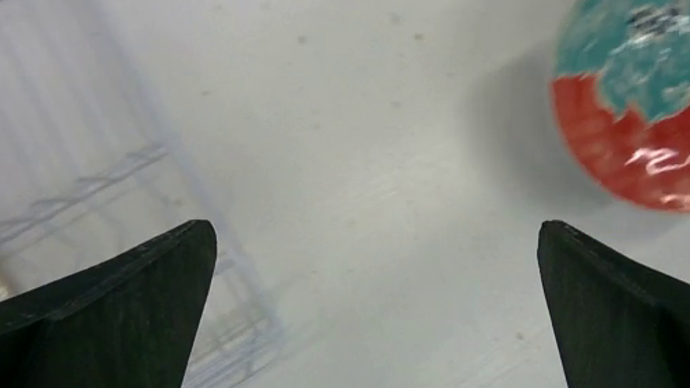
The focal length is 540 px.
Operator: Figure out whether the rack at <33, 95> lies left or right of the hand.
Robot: left
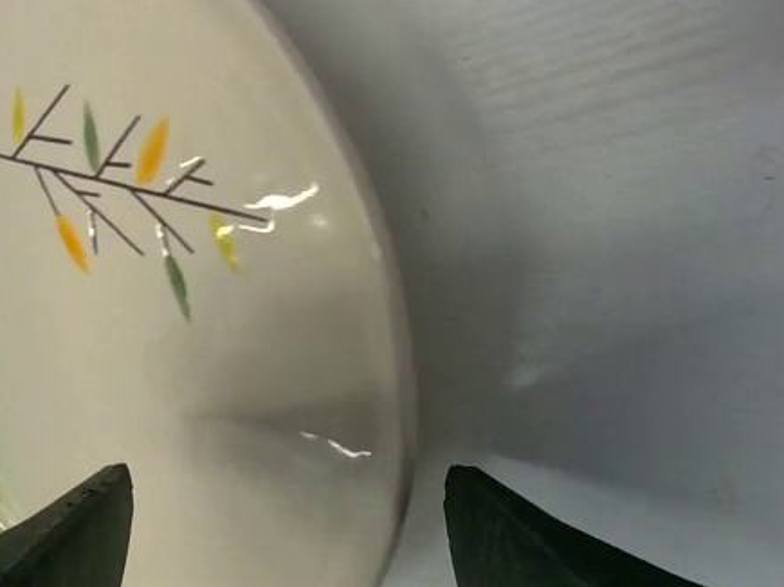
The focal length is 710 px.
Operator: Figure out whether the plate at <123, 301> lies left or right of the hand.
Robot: left
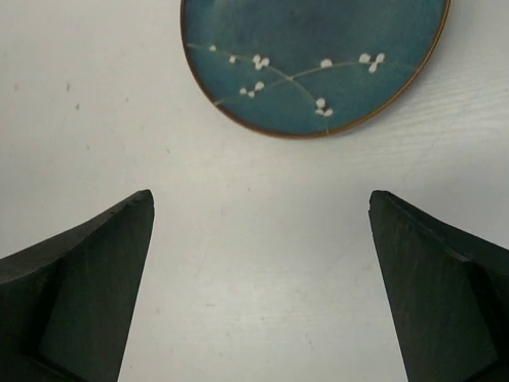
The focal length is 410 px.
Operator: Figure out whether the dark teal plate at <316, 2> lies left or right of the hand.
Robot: right
